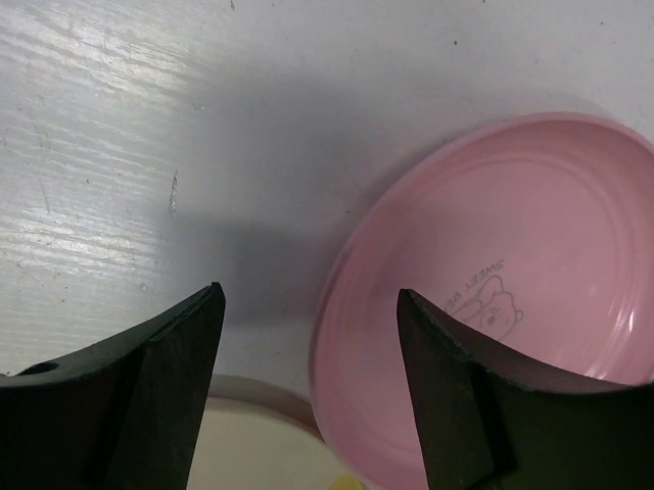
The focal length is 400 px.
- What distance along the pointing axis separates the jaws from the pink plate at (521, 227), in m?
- About 0.052 metres, forward only.
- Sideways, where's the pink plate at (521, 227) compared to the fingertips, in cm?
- Something like 10.1 centimetres right.
